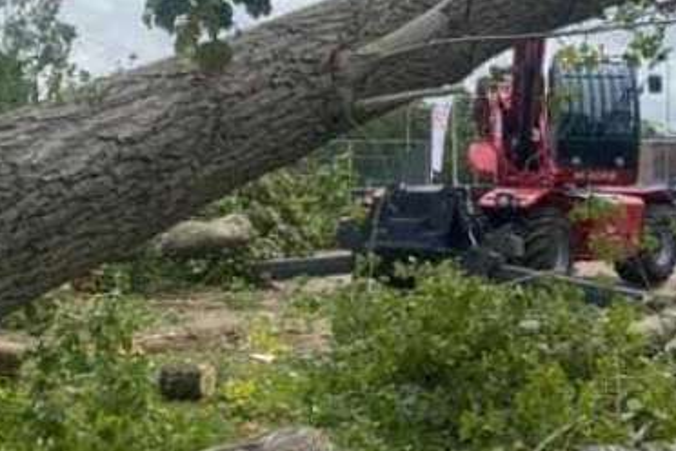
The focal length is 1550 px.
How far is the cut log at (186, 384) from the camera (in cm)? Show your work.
Endpoints: (156, 380), (216, 380)
True span ≈ 25.4 cm
Apparent span = 216 − 156 = 60 px
Distance from the camera = focal length × true span / apparent span = 1550 × 25.4 / 60 = 656.2 cm
